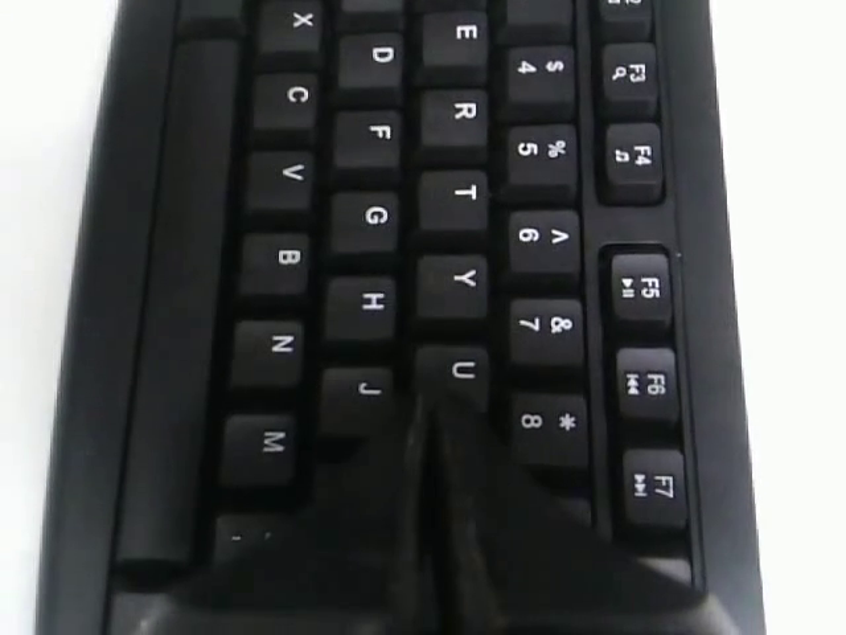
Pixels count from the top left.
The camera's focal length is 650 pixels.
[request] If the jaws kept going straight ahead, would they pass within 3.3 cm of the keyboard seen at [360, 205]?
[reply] no
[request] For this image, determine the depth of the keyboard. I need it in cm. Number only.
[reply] 14.0
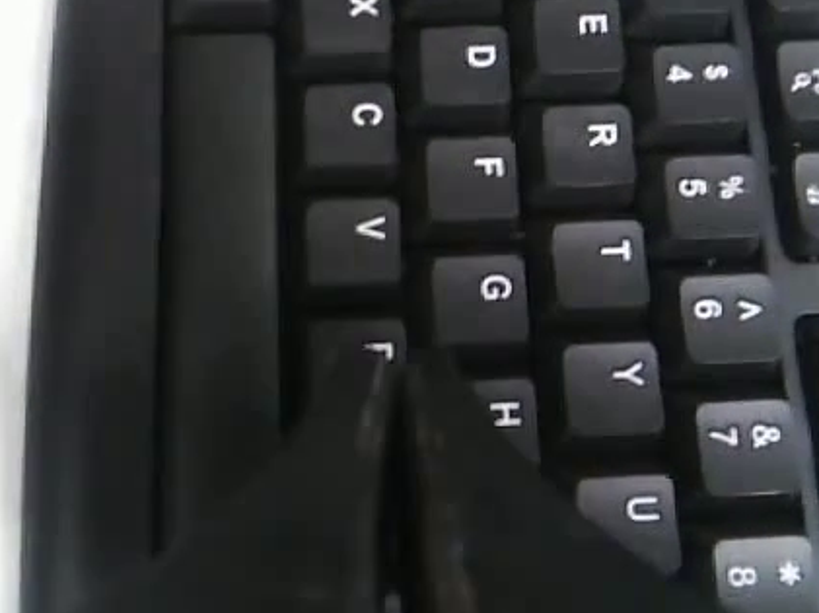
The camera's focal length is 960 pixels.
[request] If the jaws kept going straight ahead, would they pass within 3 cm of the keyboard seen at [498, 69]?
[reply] no
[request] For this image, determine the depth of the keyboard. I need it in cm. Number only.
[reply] 15.6
